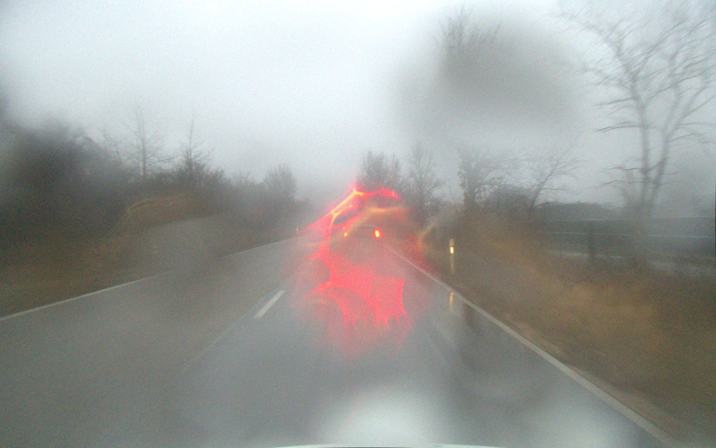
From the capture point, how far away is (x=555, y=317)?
9756mm

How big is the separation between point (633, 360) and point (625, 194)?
8.72 meters

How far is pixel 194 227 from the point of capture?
3734cm

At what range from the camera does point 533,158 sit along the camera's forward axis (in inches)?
1092

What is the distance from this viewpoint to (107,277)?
17047mm

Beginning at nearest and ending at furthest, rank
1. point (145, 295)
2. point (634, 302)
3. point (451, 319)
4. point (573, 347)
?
point (573, 347) → point (145, 295) → point (634, 302) → point (451, 319)

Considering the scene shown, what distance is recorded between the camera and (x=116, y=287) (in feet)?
45.1

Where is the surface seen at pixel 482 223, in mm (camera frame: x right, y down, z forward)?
(5389, 132, 27328)

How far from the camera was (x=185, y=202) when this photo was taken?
35.8 metres

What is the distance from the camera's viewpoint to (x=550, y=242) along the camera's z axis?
78.9ft

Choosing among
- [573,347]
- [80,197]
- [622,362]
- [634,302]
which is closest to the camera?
[622,362]

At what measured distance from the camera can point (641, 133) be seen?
50.0 feet

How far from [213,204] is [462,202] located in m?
22.1

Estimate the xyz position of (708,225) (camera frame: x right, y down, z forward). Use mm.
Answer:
(6513, 90, 11369)

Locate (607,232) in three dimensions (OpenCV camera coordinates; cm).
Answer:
(670, 30, 1654)

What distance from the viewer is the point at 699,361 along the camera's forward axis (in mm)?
6844

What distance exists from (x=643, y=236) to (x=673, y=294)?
507 cm

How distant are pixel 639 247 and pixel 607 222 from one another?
2.03 m

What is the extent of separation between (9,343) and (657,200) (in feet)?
50.1

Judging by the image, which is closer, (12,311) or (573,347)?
(573,347)

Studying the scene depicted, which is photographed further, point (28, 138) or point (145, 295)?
point (28, 138)

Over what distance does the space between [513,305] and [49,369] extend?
25.9 feet

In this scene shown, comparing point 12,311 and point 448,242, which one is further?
point 448,242
